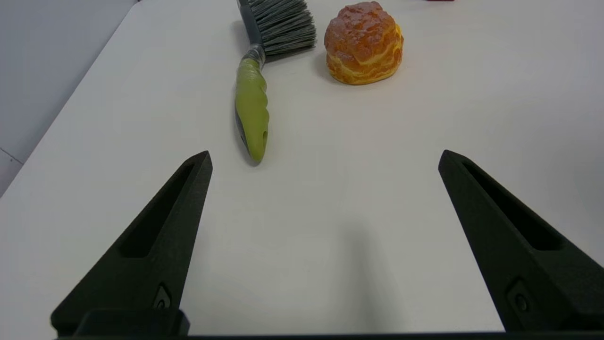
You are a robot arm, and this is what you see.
### Is the breadth of the lime-green handle @ (250, 95) smaller than 1 centimetre?
no

### Which of these is closer to the viewer: the brush @ (277, 19) or the lime-green handle @ (250, 95)?
the lime-green handle

